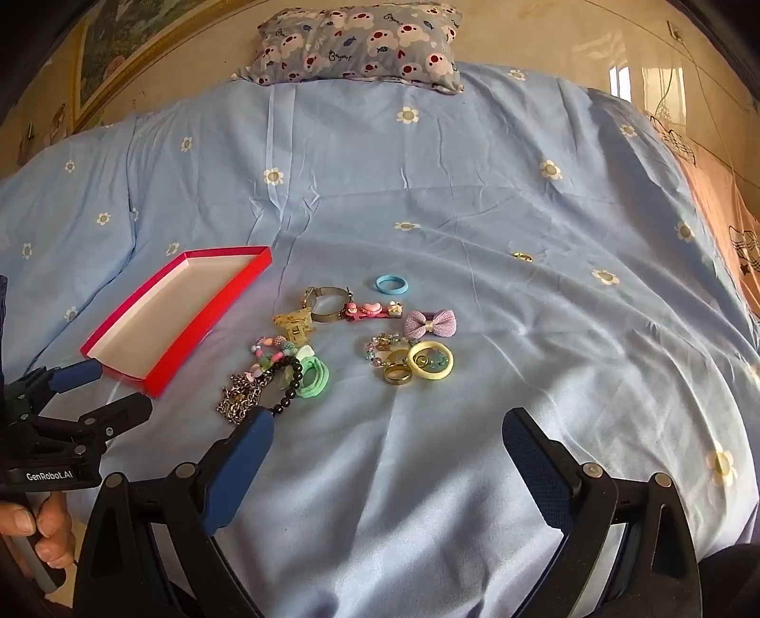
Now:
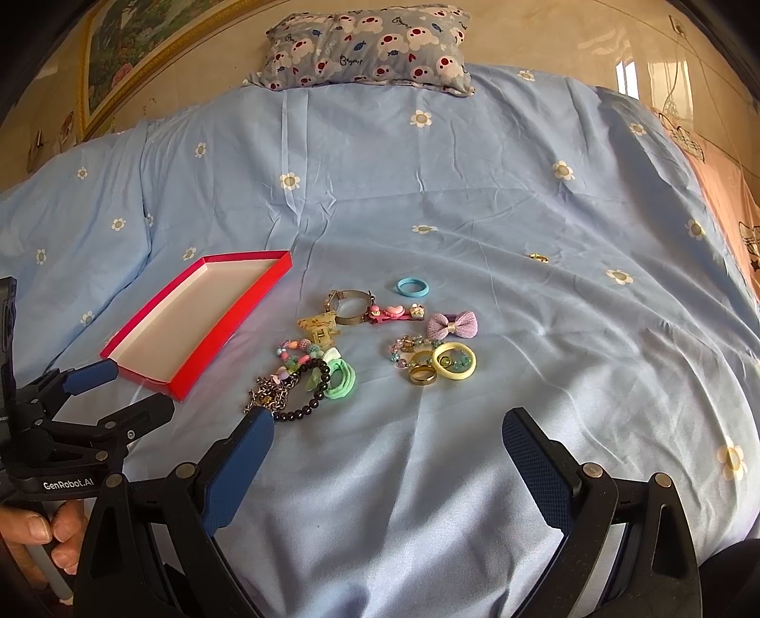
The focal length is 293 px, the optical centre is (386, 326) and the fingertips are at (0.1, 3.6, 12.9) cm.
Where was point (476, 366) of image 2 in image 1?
[453, 366]
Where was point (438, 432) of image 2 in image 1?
[411, 434]
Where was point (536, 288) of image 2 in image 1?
[518, 287]
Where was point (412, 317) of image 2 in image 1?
[389, 315]
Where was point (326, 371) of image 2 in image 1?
[298, 369]
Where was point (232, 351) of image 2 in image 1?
[207, 348]
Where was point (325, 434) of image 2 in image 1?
[295, 434]
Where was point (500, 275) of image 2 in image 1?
[482, 273]
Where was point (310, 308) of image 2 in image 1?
[287, 305]
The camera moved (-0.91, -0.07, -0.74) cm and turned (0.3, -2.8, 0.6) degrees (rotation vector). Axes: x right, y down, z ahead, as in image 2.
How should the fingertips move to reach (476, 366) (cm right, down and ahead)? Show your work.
Match in image 1: (453, 366)
Lens distortion: small
Corrected for the turn = (453, 366) rotated by (-0.3, 2.8, -0.6) degrees = (469, 367)
Shift in x = 469 - 476 = -7 px, too small to triangulate
Depth ~ 23.8 cm
Right of the camera ~ 7.6 cm
Down from the camera ~ 3.4 cm
Offset = (right, down, depth) - fingertips = (7.6, 3.4, 23.8) - (0.1, 3.6, 12.9) = (7.5, -0.2, 10.9) cm
Between the fingers? no
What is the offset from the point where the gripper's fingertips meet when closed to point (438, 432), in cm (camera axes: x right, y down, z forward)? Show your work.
Match in image 1: (411, 434)
Lens distortion: too large to triangulate
Depth ~ 18.4 cm
Right of the camera ~ 3.5 cm
Down from the camera ~ 7.1 cm
Offset = (right, down, depth) - fingertips = (3.5, 7.1, 18.4) - (0.1, 3.6, 12.9) = (3.4, 3.5, 5.5) cm
Between the fingers? no
